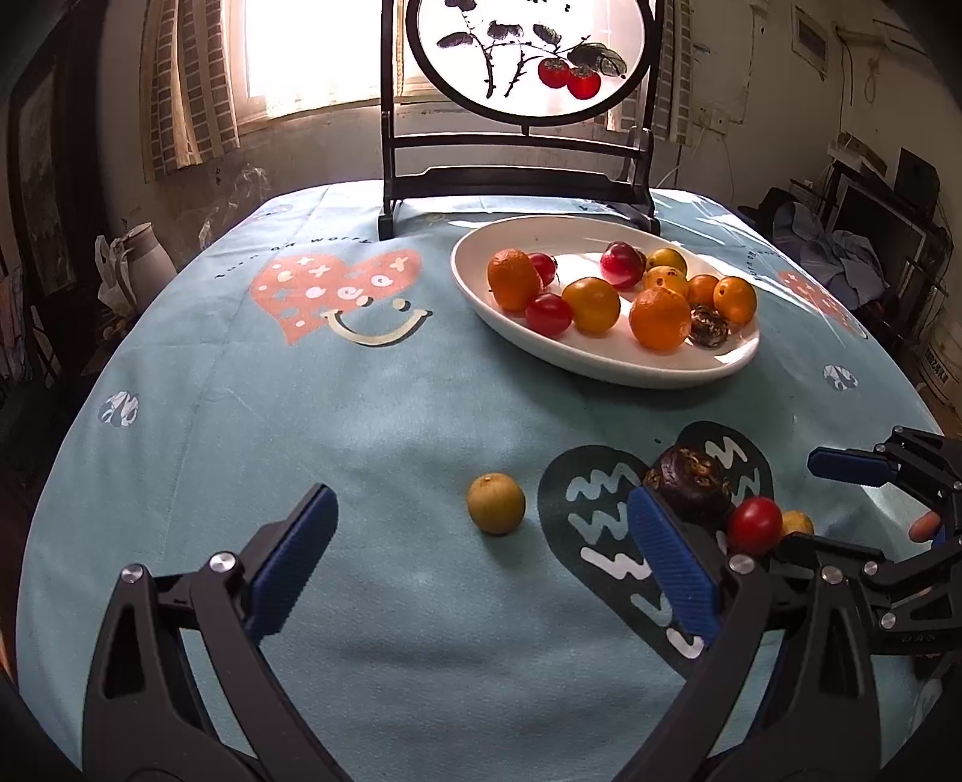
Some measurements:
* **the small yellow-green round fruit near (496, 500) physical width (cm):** 2.5
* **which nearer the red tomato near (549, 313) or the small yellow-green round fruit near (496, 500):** small yellow-green round fruit
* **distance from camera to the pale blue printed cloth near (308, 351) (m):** 0.229
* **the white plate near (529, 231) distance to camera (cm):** 35.3
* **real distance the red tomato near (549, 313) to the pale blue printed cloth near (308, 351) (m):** 0.161
